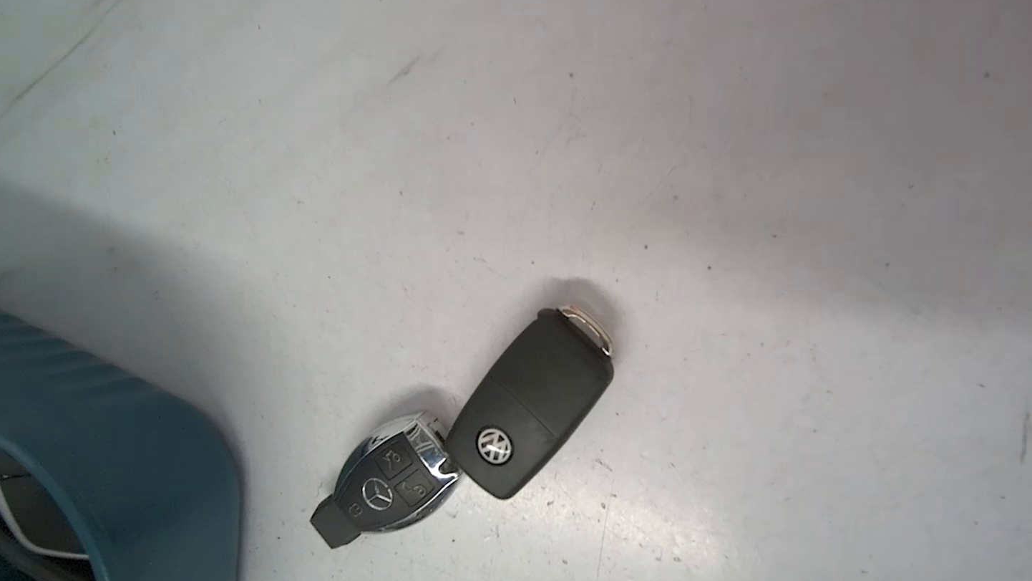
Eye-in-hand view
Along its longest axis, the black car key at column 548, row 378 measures 65 mm.
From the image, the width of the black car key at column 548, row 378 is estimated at 32 mm.
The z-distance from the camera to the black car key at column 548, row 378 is 154 mm.
